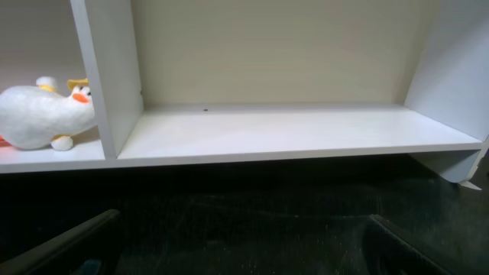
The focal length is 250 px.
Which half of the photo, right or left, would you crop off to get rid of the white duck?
Left.

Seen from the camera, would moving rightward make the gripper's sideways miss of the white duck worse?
Yes.

